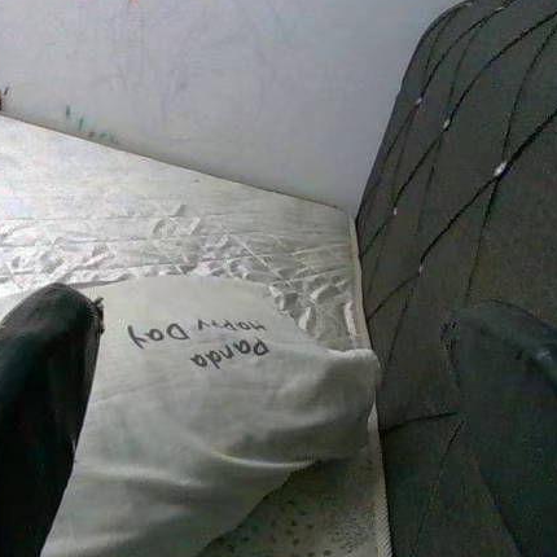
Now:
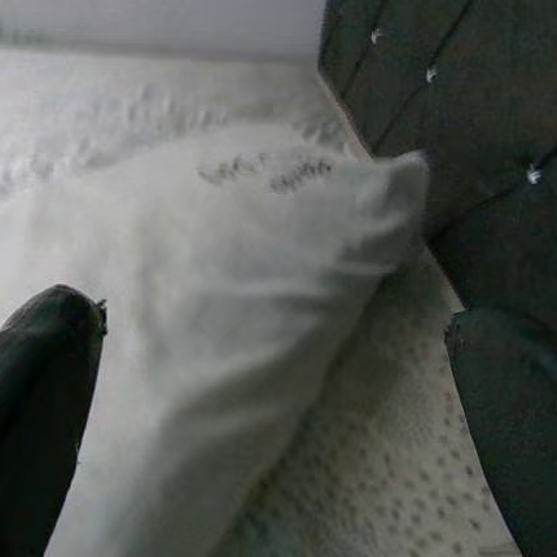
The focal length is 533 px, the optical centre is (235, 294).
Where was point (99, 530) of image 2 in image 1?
out of view
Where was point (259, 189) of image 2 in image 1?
[179, 360]
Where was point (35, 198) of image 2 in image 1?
out of view
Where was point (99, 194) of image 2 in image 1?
hidden
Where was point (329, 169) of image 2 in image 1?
[267, 350]
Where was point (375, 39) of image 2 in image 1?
[395, 215]
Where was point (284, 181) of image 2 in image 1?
[209, 356]
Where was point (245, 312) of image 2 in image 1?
[92, 493]
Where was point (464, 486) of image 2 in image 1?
out of view
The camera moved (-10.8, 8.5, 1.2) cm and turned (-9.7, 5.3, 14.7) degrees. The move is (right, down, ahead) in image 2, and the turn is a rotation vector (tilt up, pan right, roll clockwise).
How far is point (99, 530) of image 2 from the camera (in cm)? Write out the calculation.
Same point in image 1: out of view, so can't triangulate
Estimated depth ≈ 24.4 cm
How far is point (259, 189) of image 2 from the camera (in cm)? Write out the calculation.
Same point in image 1: (179, 360)
Lens distortion: small
Without the rotation = (179, 360) rotated by (9.7, -5.3, -14.7) degrees = (137, 289)
Shift in x = 137 − 259 = -122 px
Pixels from centre = 137 − 235 = -98 px
Depth = (focal length × move right − pixels from centre × move ahead) / shift = (533 × (-10.8) − (-98) × 1.2) / (-122) = (-5756.4 − (-117.6)) / (-122) = -5638.8 / (-122) = 46.2 cm
